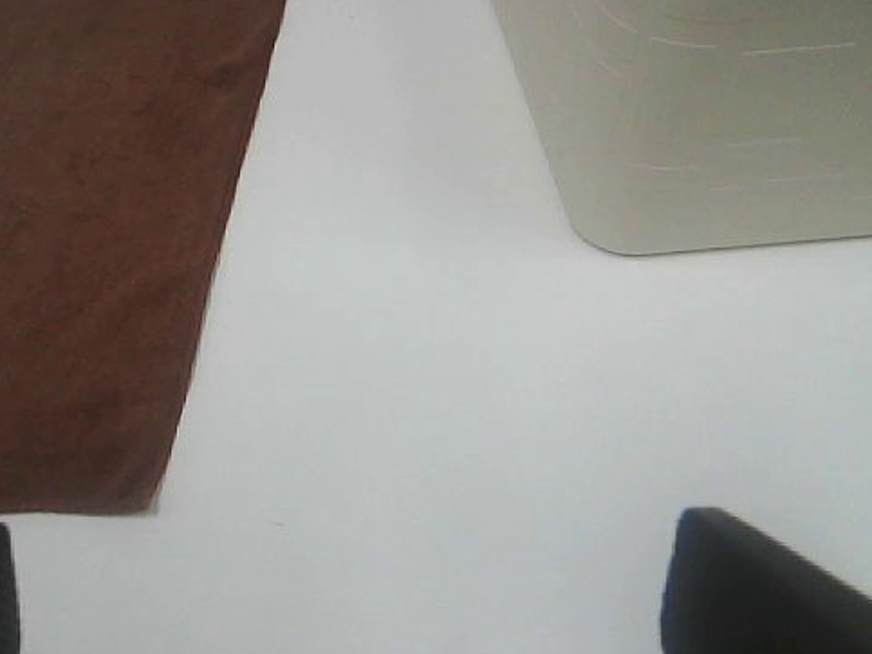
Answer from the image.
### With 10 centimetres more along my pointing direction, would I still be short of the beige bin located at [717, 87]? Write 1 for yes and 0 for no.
1

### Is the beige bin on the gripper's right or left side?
Right.

